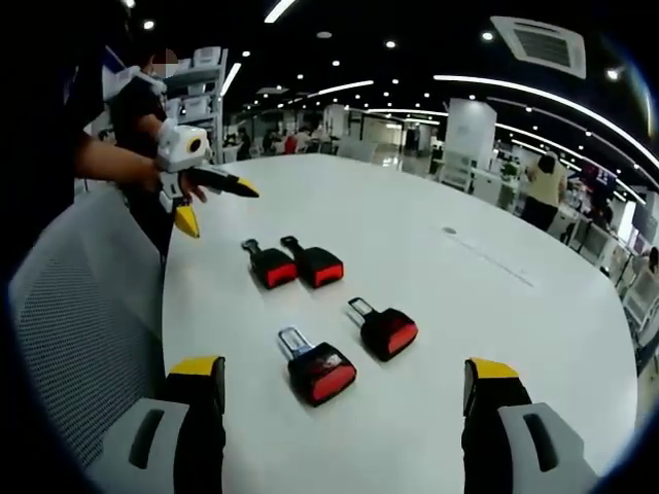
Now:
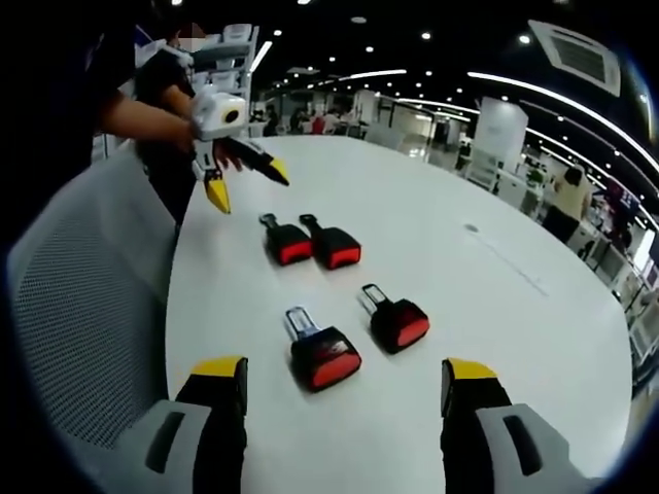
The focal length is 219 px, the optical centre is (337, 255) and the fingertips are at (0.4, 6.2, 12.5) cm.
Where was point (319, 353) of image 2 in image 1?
[314, 368]
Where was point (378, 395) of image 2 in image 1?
[376, 402]
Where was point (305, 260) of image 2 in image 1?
[290, 282]
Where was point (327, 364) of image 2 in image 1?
[324, 378]
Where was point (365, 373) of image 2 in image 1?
[360, 382]
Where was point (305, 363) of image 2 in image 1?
[302, 380]
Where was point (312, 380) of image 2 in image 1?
[312, 395]
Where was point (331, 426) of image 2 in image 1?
[335, 436]
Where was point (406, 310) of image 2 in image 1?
[393, 318]
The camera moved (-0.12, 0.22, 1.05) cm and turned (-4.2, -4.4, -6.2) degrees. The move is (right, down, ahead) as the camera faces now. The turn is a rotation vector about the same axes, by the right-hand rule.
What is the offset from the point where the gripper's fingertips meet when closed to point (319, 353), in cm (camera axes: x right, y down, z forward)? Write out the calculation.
In image 1: (314, 368)
Lens distortion: small
Corrected for the turn = (314, 368) rotated by (4.2, 4.4, 6.2) degrees = (321, 346)
Parallax in y = 346 − 353 = -7 px, too small to triangulate
Depth ≈ 16.4 cm
Right of the camera ≈ -1.5 cm
Down from the camera ≈ 8.0 cm
From the fingertips = (right, down, depth) − fingertips = (-1.5, 8.0, 16.4) − (0.4, 6.2, 12.5) = (-1.9, 1.8, 3.9) cm
Between the fingers? no
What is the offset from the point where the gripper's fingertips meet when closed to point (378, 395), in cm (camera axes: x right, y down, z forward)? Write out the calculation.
In image 1: (376, 402)
Lens distortion: too large to triangulate
Depth ≈ 16.5 cm
Right of the camera ≈ 3.7 cm
Down from the camera ≈ 12.7 cm
From the fingertips = (right, down, depth) − fingertips = (3.7, 12.7, 16.5) − (0.4, 6.2, 12.5) = (3.3, 6.5, 4.0) cm
Between the fingers? no
